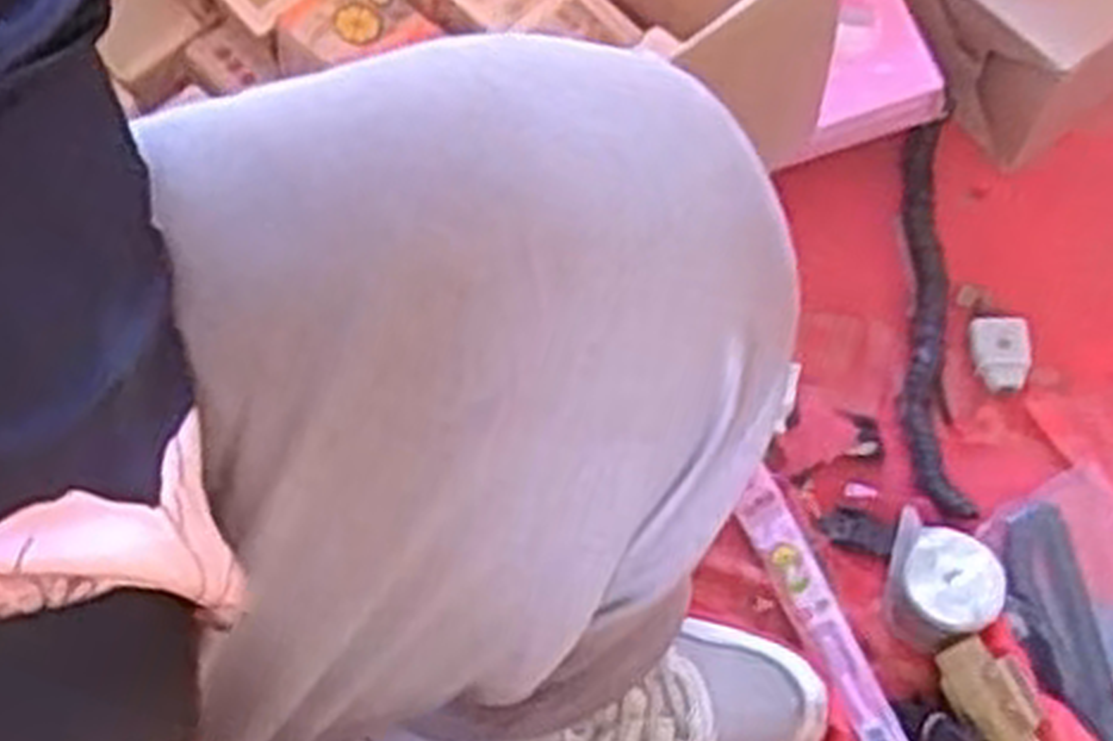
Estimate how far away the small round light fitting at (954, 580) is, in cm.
72.6
